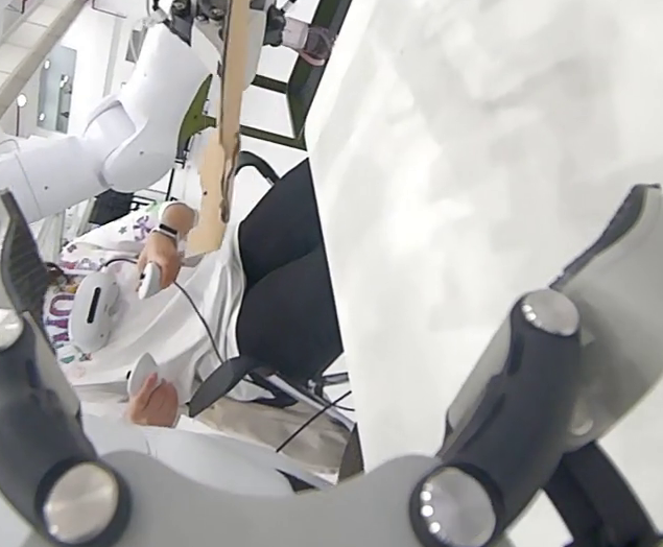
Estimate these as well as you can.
Estimate the camera's range to the spot at (477, 396).
1) 23 mm
2) 142 mm
3) 78 mm
4) 43 mm
3) 78 mm

Checking: how far is the spot at (511, 415) from my camera right now?
1) 72 mm
2) 41 mm
1) 72 mm

Which one is deeper in the image, the spot at (588, 42) or the spot at (85, 14)?
1) the spot at (85, 14)
2) the spot at (588, 42)
1) the spot at (85, 14)

Work out how far the spot at (586, 91) is from the camera's viewpoint.
1) 270 mm
2) 412 mm
1) 270 mm

Need depth of the spot at (458, 134) from the camera.
1) 385 mm
2) 186 mm
1) 385 mm

The spot at (518, 86) is how far from the camera?
1) 323 mm
2) 32 mm
3) 69 mm
4) 149 mm
1) 323 mm

Straight-line distance, the spot at (477, 396) to the spot at (586, 91)?
1) 127 mm
2) 528 mm
3) 259 mm
3) 259 mm

